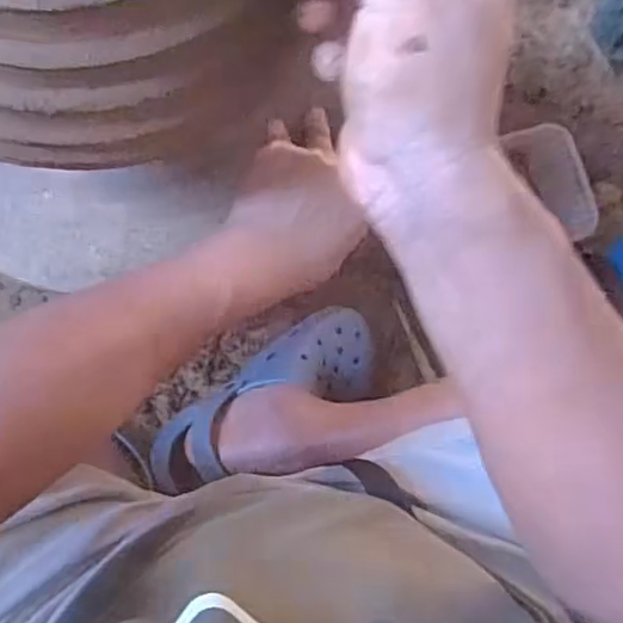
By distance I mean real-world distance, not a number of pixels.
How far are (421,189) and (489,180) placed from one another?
0.025 metres

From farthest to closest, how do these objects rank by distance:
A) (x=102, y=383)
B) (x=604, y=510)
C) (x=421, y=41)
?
(x=102, y=383) > (x=604, y=510) > (x=421, y=41)

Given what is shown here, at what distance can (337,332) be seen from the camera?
0.774m

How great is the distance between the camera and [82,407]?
0.363 metres

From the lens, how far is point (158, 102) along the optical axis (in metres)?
0.314

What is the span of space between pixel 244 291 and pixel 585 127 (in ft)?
2.075

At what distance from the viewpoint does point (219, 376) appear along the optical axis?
797 mm

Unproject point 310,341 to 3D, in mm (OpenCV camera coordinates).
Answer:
(-4, 33, 759)

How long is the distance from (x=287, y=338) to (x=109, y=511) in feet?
1.070

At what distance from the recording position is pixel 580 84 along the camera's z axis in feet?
2.931

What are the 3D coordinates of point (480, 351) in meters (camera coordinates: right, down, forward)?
(0.071, 0.018, 0.314)

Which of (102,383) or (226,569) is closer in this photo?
(226,569)

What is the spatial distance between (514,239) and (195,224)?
0.987ft

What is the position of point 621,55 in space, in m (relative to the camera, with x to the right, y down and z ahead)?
(0.355, -0.299, 0.886)

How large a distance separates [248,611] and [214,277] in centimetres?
19.9

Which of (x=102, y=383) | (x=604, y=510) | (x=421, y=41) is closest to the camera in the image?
(x=421, y=41)

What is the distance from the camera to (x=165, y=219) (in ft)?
1.740

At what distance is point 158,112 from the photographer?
1.042ft

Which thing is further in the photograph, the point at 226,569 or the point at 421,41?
the point at 226,569

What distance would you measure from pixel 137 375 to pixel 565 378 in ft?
0.713

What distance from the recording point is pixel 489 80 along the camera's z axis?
28.3 cm

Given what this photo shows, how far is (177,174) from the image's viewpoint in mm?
526
